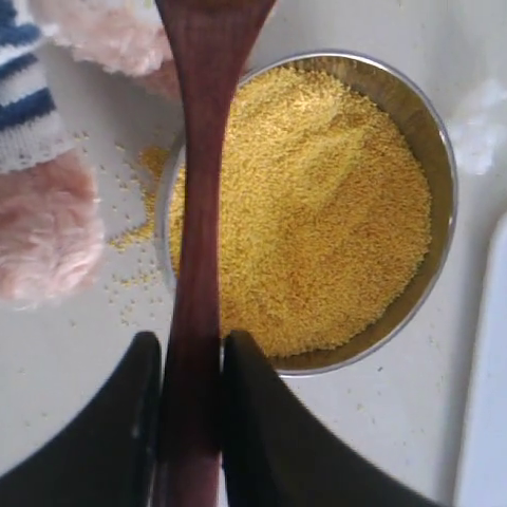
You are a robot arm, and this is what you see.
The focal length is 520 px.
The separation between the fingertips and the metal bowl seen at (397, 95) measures 17 centimeters.
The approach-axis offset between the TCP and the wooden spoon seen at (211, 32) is 1 centimeter.
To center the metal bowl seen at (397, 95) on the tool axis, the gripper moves 9 centimeters right and 5 centimeters up.
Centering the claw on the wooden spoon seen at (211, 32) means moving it 0 centimeters right and 7 centimeters up.
